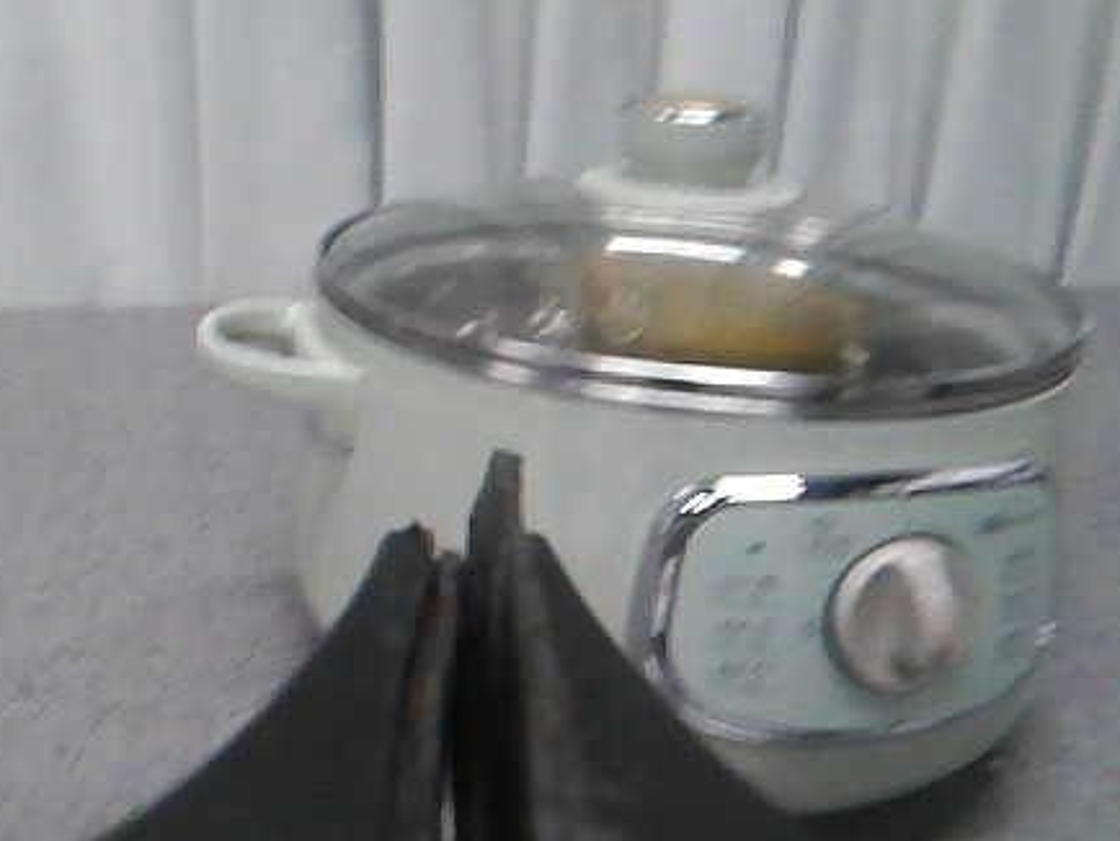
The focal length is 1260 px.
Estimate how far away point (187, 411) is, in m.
0.64
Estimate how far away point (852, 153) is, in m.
0.93
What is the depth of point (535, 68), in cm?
82.8
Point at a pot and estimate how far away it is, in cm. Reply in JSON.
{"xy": [778, 414], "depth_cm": 30.5}
